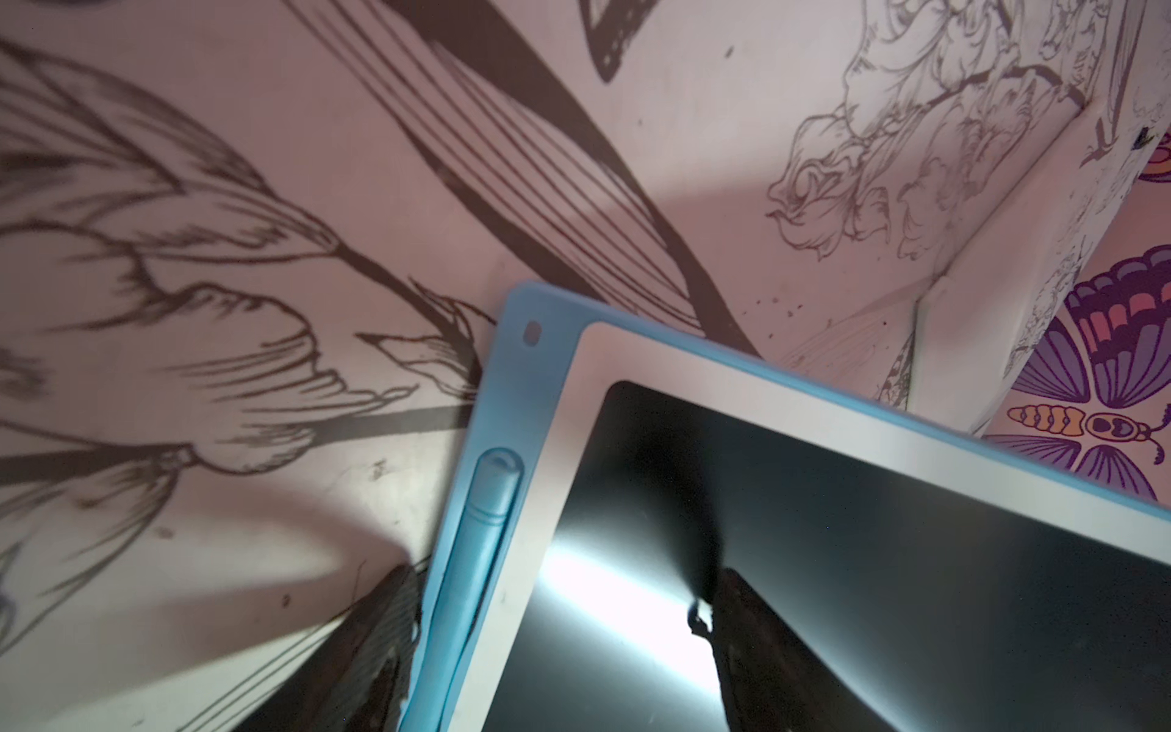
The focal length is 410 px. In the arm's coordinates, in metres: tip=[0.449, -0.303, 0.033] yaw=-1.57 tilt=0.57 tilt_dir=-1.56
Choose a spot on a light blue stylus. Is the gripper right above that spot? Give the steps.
Light blue stylus: pixel (487, 526)
Spot straight below the gripper: (566, 589)
Error right in the picture: about -0.015 m
Error up in the picture: about 0.021 m
Picture right, in the arm's axes = (cos(yaw), sin(yaw)) = (cos(-1.57), sin(-1.57)) = (0.001, -1.000)
Picture up, in the arm's axes = (-sin(yaw), cos(yaw)) = (1.000, 0.001)
Move = error right * picture right + error up * picture up = -0.015 * (0.001, -1.000) + 0.021 * (1.000, 0.001) = (0.021, 0.015) m
Target = tip + move = (0.449, -0.303) + (0.021, 0.015) = (0.470, -0.288) m
Distance to move = sqrt(0.021^2 + 0.015^2) = 0.026 m
Lined up (within 0.02 m)? 0.026 >= 0.02, so no
